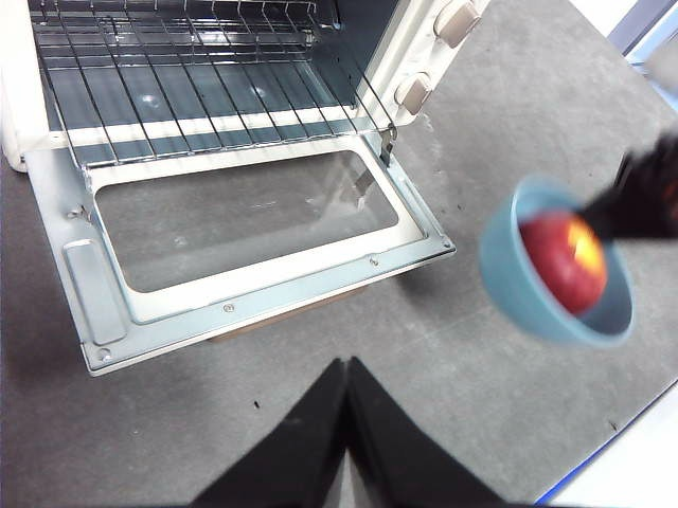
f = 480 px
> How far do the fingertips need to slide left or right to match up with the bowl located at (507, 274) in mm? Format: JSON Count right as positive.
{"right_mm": 109}
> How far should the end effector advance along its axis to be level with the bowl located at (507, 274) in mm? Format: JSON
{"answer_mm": 198}
